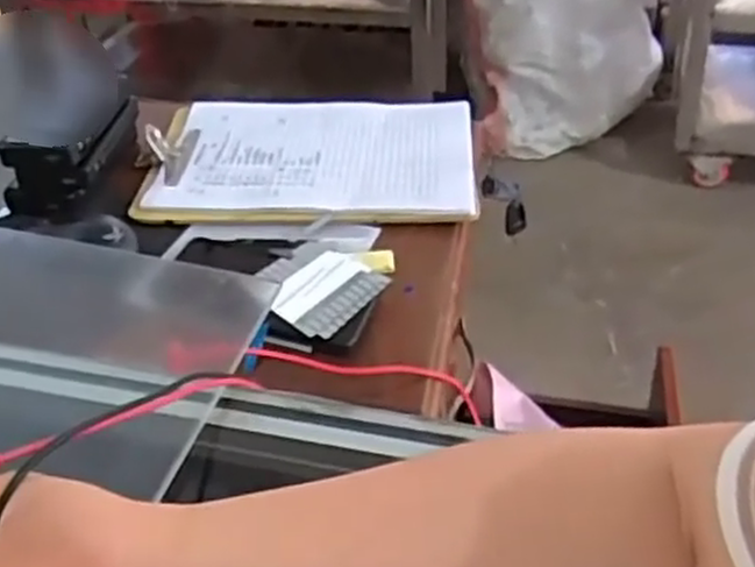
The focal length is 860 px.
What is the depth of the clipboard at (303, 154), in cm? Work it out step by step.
Edge pixels: (146, 176), (475, 174)
True span ≈ 32.0 cm
Span in pixels = √((475 − 146)² + (176 − 174)²) = 329 px
Depth = focal length × true span / span in pixels = 860 × 32.0 / 329 = 83.6 cm
